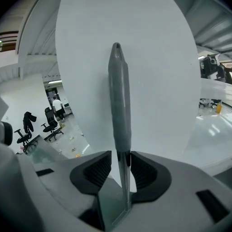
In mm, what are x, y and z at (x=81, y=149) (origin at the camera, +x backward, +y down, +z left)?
(-1422, 768, 808)

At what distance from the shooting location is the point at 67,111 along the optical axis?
5.369 metres

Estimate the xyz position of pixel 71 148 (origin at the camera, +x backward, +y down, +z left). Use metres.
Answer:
(-1.483, 0.819, 1.133)

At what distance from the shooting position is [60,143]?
174.2cm

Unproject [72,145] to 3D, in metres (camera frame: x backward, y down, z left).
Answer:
(-1.592, 0.782, 1.183)

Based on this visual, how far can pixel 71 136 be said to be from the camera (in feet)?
6.675

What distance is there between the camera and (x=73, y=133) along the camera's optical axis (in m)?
2.186

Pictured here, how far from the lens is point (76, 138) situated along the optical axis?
6.264 feet

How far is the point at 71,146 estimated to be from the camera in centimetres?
156.7

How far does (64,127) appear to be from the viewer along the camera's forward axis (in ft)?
9.721

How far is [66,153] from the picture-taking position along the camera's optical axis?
1.359 metres

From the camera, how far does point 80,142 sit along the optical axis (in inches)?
66.50
